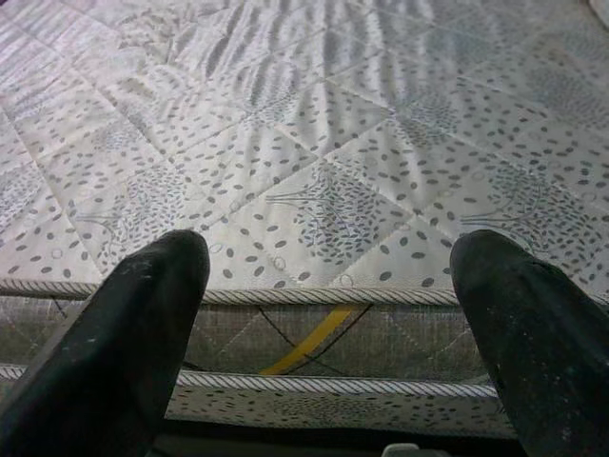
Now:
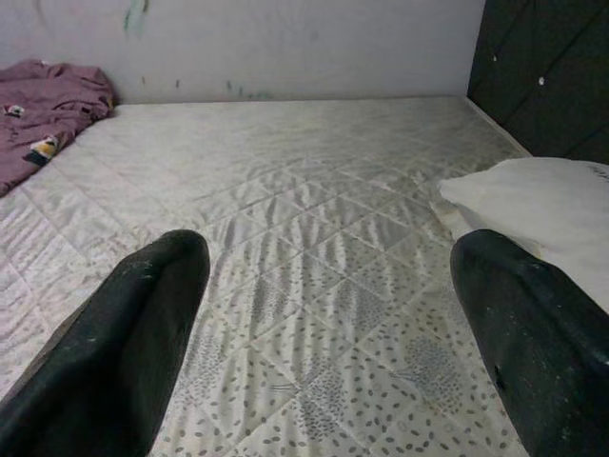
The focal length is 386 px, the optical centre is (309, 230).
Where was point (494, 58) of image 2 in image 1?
out of view
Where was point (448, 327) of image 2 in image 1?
[578, 63]
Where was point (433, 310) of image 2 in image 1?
[555, 50]
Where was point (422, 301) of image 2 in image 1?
[539, 41]
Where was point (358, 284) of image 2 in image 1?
[453, 30]
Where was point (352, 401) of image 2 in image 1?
[465, 118]
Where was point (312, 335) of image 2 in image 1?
[403, 70]
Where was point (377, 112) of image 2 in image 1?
out of view
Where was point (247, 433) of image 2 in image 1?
[337, 146]
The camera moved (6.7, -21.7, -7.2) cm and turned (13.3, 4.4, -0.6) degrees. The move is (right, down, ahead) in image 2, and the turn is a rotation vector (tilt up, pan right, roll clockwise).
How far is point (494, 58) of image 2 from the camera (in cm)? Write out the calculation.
In image 1: out of view, so can't triangulate
Depth ≈ 114.0 cm
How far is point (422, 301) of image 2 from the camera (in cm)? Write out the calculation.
In image 1: (539, 41)
Lens distortion: small
With the camera's turn undone = (539, 41) rotated by (-13.3, -4.4, 0.6) degrees = (486, 149)
Parallax in y = 149 - 301 = -152 px
Pixels from centre = 149 - 230 = -81 px
Depth = (focal length * move down - pixels from centre * move ahead) / parallax = (386 * (-21.7) - (-81) * (-7.2)) / (-152) = (-8376.2 - 583.2) / (-152) = -8959.4 / (-152) = 58.9 cm
